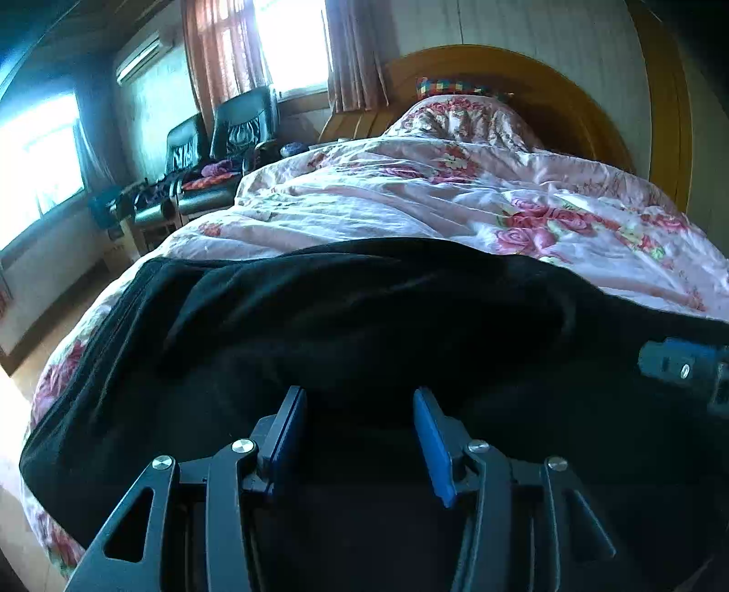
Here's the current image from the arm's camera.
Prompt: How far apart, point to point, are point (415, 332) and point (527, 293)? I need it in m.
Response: Around 0.075 metres

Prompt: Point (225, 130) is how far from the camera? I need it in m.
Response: Around 1.582 metres

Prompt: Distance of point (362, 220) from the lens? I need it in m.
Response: Around 0.266 metres

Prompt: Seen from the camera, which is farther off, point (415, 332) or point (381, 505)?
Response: Point (415, 332)

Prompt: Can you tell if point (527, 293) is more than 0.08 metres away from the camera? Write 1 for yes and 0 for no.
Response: 1

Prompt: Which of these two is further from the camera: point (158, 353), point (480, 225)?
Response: Point (480, 225)

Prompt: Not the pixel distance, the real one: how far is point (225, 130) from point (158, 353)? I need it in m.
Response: Around 2.219 metres

